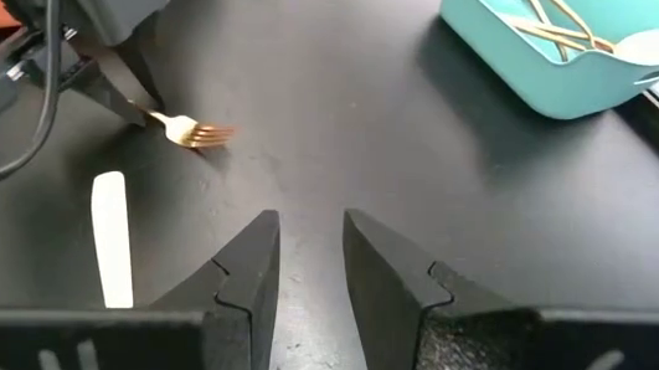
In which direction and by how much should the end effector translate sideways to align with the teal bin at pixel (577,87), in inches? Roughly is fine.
9 inches right
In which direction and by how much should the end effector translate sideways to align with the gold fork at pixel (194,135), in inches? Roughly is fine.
3 inches left
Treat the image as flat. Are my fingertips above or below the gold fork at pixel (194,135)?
Below
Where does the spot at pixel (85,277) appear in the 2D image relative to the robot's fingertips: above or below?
Below
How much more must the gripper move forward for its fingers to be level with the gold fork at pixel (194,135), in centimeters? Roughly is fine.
Around 18 centimeters
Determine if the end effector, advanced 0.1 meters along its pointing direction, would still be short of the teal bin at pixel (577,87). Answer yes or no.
Yes
